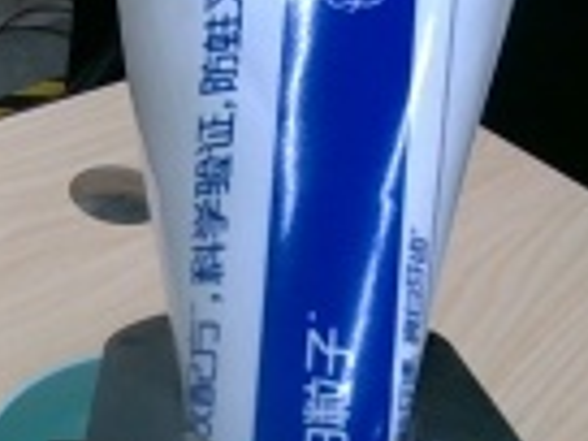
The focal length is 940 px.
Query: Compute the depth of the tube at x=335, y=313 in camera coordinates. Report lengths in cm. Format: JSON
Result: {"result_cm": 8.1}
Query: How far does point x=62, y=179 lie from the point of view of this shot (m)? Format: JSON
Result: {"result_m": 0.470}
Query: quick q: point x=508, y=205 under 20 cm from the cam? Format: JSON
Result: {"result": false}
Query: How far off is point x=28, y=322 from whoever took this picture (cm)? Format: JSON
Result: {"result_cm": 38.2}
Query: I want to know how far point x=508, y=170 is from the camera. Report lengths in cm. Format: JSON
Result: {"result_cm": 59.1}
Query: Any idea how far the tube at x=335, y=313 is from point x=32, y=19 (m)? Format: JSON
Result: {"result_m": 2.259}
